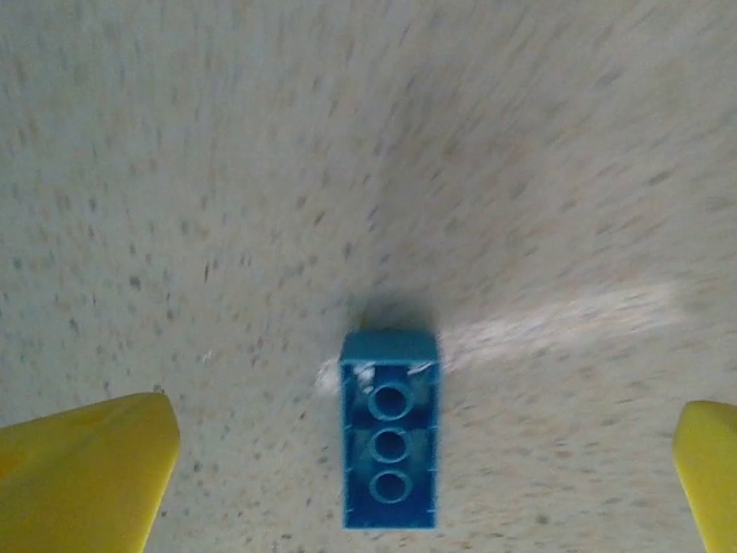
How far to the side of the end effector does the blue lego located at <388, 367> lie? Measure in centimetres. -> left by 1 centimetre
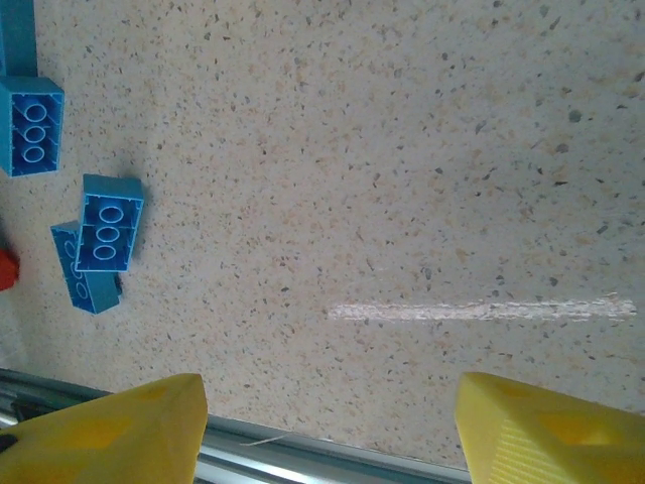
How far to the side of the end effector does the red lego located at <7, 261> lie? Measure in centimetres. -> left by 31 centimetres
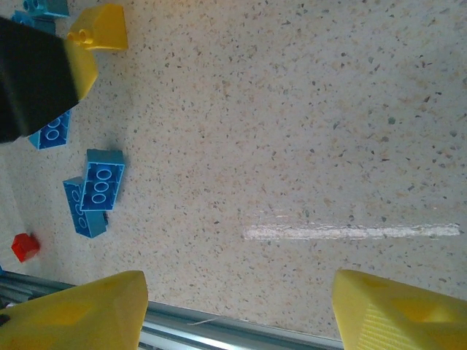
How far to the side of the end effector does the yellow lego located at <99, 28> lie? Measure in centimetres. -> left by 10 centimetres
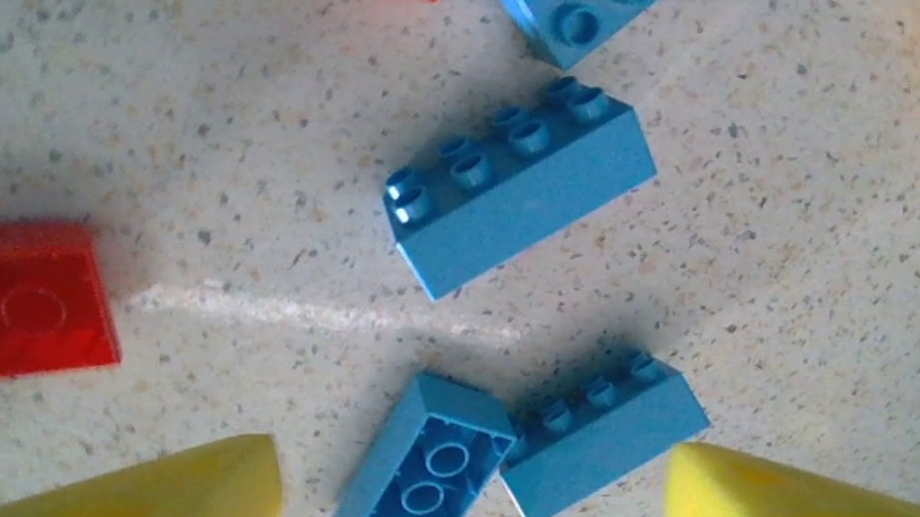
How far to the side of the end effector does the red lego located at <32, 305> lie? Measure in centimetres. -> left by 10 centimetres
